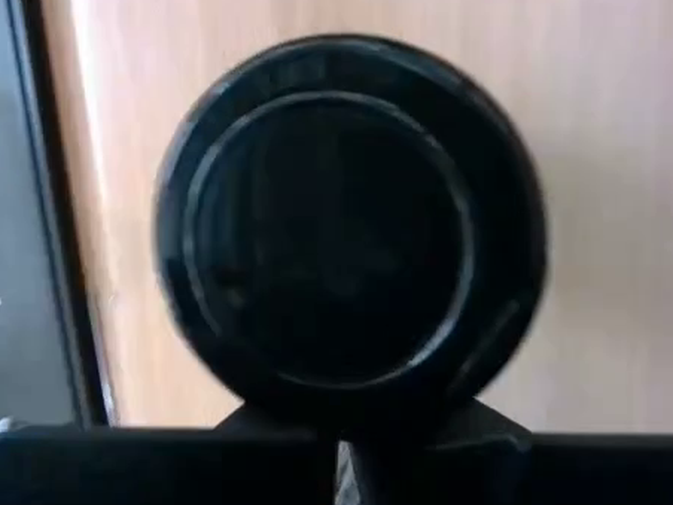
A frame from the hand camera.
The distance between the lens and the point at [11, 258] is 140.6 centimetres.
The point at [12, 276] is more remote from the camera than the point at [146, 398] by 104.4 centimetres.
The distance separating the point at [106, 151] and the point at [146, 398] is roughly 19.5 centimetres.
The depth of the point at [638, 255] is 26.7 centimetres.
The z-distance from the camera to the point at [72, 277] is 36.3 centimetres.
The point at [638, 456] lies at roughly 3.6 centimetres from the camera.
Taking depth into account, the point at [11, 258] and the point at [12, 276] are 5.7 centimetres apart.
